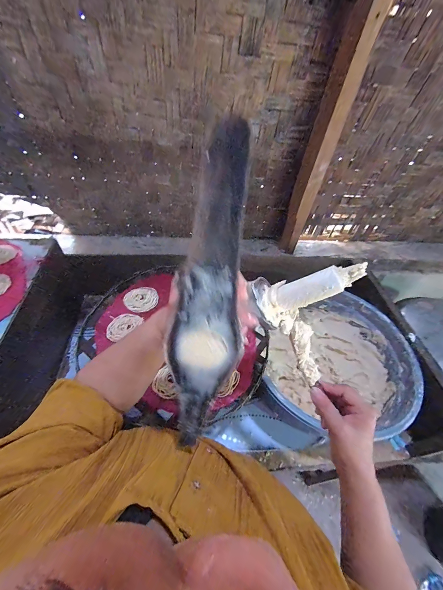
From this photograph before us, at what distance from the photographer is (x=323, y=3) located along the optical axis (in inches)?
19.97

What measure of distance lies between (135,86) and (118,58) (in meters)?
0.05

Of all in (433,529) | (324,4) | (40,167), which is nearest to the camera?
(324,4)

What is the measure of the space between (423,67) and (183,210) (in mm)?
733

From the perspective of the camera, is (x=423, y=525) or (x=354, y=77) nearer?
(x=354, y=77)

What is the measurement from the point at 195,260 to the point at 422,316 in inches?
38.24

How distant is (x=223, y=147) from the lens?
0.70 meters

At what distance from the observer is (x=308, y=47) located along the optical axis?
56.0cm

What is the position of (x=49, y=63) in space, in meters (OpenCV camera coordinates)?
(-0.385, -0.519, 0.558)

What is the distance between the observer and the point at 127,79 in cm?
57.3

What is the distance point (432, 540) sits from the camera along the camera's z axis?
1037mm

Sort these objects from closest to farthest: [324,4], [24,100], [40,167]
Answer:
[324,4] < [24,100] < [40,167]

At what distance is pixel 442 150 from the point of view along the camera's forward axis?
2.618 ft

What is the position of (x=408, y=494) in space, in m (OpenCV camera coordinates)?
(0.855, 0.916, 1.138)

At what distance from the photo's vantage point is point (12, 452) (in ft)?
0.71

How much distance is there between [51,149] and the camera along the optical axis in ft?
2.33

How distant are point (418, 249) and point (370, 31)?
0.93 metres

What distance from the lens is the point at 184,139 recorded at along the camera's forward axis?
686 mm

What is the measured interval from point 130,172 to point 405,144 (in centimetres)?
84.6

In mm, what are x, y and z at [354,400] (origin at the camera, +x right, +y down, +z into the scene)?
(176, 140, 329)

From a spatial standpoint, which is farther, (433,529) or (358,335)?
(433,529)

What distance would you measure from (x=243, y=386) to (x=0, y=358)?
46.3cm

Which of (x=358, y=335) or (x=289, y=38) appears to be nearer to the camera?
(x=289, y=38)
